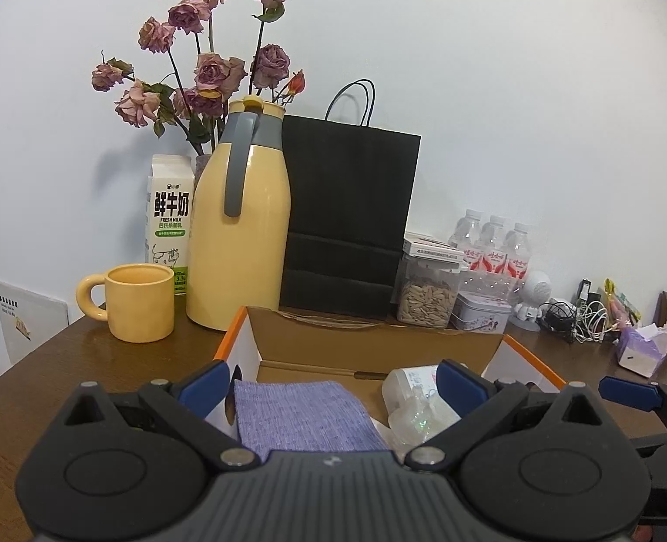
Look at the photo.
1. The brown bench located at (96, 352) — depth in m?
The picture puts the brown bench located at (96, 352) at a depth of 0.295m.
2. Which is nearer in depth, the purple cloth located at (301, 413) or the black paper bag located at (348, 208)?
Between the purple cloth located at (301, 413) and the black paper bag located at (348, 208), the one closer to the camera is the purple cloth.
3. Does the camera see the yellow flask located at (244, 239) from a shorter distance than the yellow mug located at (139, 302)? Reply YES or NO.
NO
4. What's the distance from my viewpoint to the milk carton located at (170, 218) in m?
Looking through the camera, the milk carton located at (170, 218) is about 0.468m away.
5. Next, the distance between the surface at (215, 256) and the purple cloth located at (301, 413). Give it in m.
From the surface at (215, 256) to the purple cloth located at (301, 413) it is 0.242m.
